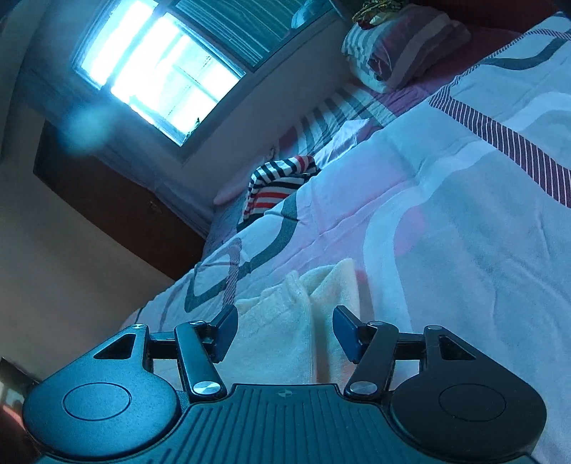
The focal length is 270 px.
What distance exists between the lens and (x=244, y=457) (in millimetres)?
36

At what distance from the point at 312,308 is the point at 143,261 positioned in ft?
9.094

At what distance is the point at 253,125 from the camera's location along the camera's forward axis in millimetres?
1648

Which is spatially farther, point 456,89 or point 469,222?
point 456,89

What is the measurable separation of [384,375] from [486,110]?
24.9 centimetres

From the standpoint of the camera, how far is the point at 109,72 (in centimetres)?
138.2

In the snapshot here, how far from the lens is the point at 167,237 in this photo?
2.252 metres

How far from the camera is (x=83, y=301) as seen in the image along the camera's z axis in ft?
6.077

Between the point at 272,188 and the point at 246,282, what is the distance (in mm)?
539

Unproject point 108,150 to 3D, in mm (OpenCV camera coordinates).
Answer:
(-1319, -718, 1556)

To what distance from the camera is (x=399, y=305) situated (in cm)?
14.9

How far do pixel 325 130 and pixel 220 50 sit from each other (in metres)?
0.966

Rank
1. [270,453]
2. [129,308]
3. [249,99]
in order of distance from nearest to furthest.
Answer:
[270,453]
[249,99]
[129,308]

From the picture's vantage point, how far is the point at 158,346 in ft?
0.265

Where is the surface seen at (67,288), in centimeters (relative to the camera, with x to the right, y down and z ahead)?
(-197.1, 37.9, 177.1)

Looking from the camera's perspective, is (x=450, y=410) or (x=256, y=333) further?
(x=256, y=333)

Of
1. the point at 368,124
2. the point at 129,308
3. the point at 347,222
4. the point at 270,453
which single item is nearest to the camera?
the point at 270,453

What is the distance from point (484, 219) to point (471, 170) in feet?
0.160

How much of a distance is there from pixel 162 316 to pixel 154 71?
1948 millimetres

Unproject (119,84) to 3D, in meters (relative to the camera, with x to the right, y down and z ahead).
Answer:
(-1.312, -1.280, 1.491)

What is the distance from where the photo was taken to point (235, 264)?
35.9cm

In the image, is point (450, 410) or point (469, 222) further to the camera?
point (469, 222)

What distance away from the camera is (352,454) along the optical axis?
0.118 feet
